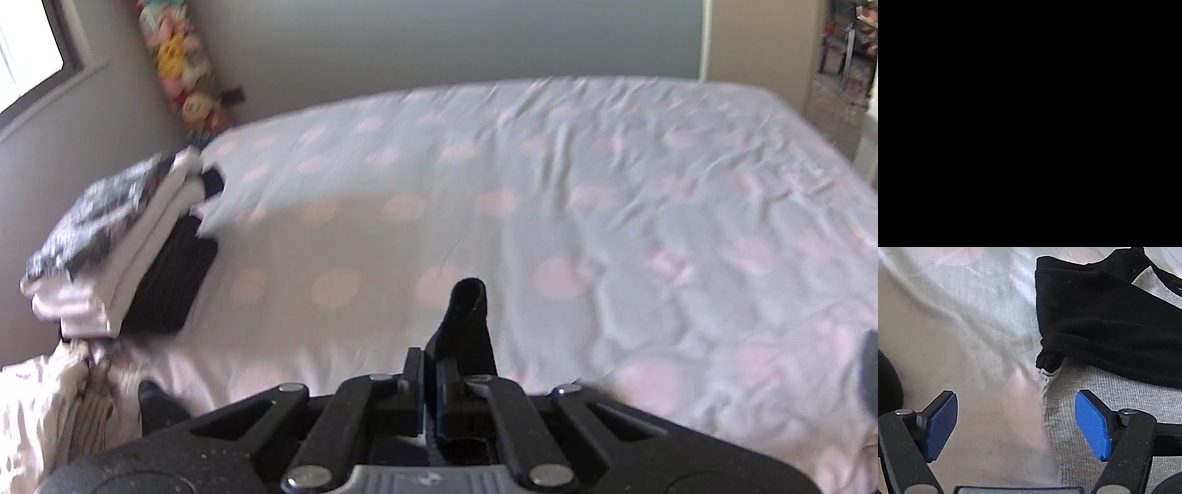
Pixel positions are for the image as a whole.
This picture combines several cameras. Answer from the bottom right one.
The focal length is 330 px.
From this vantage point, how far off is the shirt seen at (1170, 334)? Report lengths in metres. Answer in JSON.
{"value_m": 0.281}

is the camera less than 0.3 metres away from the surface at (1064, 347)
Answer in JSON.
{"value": true}

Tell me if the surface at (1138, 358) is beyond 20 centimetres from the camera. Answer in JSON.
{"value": true}

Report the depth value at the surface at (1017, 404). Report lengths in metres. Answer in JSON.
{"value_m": 0.218}

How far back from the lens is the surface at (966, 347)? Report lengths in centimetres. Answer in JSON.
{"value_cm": 23.1}

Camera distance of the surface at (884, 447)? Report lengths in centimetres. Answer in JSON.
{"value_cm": 7.9}

